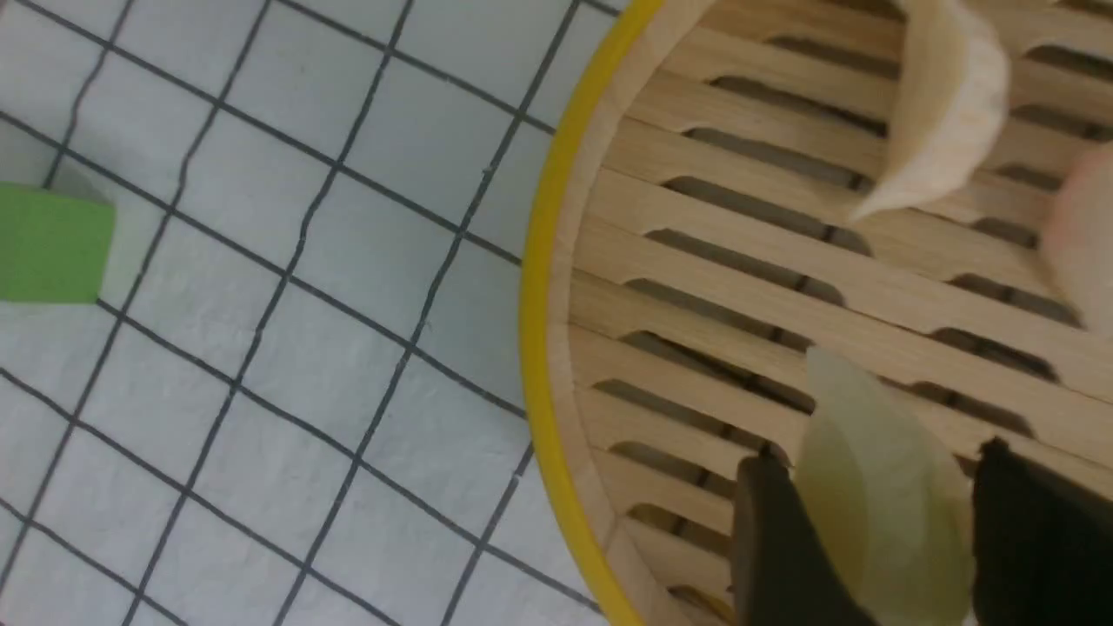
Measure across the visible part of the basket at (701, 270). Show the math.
True size ≈ 12.8 cm
Edge pixels: (521, 313), (1072, 313)
Size in the image = 1072 − 521 = 551 px
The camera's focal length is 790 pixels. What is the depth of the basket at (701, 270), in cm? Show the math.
Depth = focal length × true size / size in the image = 790 × 12.8 / 551 = 18.4 cm
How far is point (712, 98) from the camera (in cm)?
19.6
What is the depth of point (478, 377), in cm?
24.5
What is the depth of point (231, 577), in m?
0.262
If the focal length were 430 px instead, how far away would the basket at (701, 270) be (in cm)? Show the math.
Depth = focal length × true size / size in the image = 430 × 12.8 / 551 = 10.0 cm
